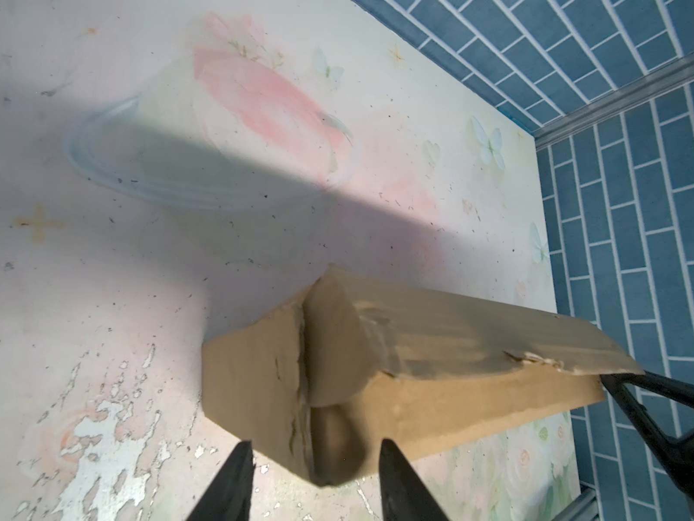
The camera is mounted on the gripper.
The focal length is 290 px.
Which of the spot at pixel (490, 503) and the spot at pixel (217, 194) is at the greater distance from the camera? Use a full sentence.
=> Of the spot at pixel (490, 503) and the spot at pixel (217, 194), the one with the larger depth is the spot at pixel (490, 503).
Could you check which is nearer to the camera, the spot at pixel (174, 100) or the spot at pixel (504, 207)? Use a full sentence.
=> Between the spot at pixel (504, 207) and the spot at pixel (174, 100), the nearer to the camera turns out to be the spot at pixel (174, 100).
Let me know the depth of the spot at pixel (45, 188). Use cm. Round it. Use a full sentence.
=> The distance between the lens and the spot at pixel (45, 188) is 18 centimetres.
